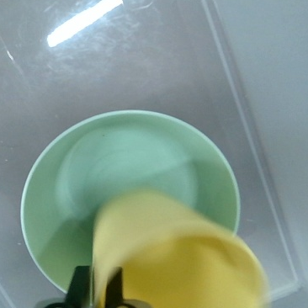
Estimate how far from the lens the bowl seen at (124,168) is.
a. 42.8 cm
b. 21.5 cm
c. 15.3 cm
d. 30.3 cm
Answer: b
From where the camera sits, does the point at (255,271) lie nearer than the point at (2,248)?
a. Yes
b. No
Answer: a
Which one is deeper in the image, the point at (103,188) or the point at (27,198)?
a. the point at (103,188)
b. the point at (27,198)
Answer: a
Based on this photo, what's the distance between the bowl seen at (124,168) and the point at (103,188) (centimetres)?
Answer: 2.0 cm
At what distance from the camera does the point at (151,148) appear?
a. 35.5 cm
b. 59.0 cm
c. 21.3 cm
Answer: c
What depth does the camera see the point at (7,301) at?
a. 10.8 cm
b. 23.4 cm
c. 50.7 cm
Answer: b
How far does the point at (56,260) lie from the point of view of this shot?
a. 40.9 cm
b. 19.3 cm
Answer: b
